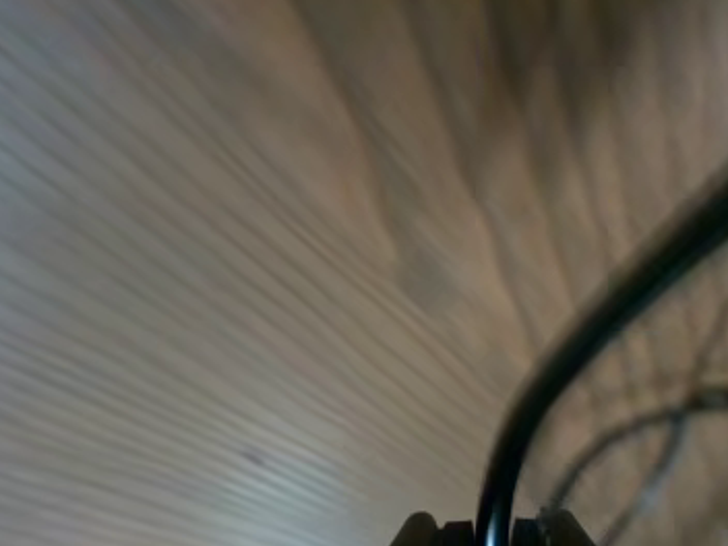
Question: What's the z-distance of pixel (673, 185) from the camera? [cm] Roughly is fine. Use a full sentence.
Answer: The estimated depth of pixel (673, 185) from the camera is 16 cm.

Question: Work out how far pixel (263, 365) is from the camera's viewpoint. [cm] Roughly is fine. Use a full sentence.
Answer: Measured from the camera, pixel (263, 365) is 15 cm away.

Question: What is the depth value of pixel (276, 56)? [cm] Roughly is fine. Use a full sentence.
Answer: The distance from the camera to pixel (276, 56) is 11 cm.

